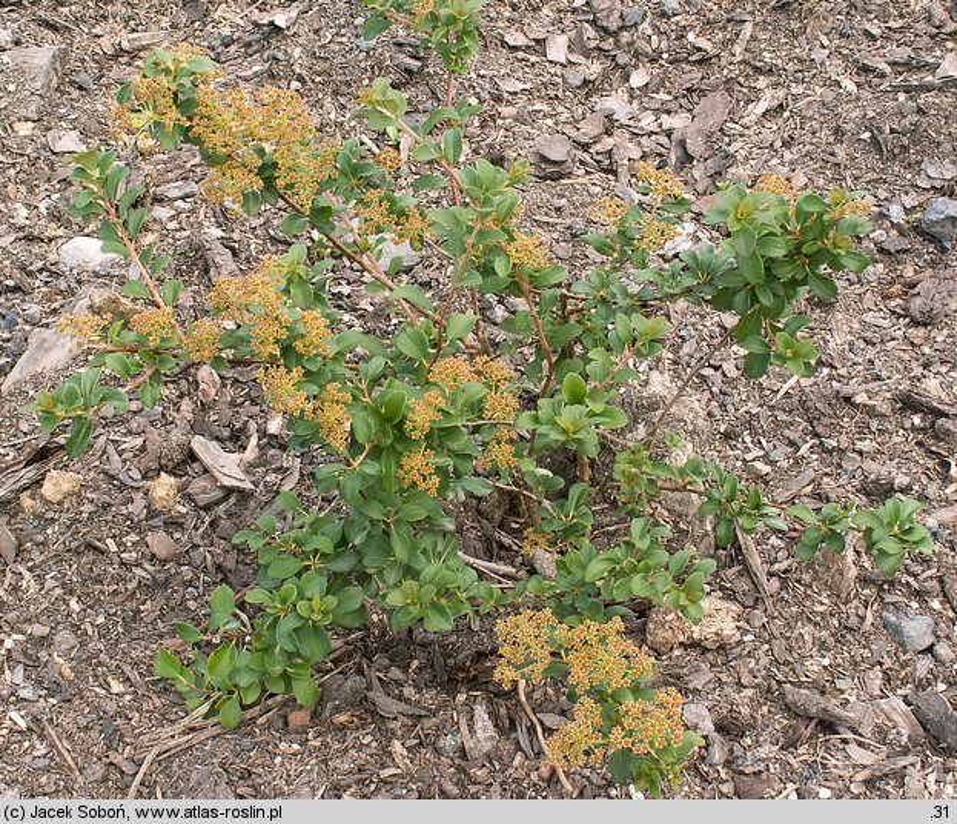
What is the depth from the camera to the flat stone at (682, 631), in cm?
316.0
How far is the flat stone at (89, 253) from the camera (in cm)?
416.8
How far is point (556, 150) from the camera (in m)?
4.54
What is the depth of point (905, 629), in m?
3.23
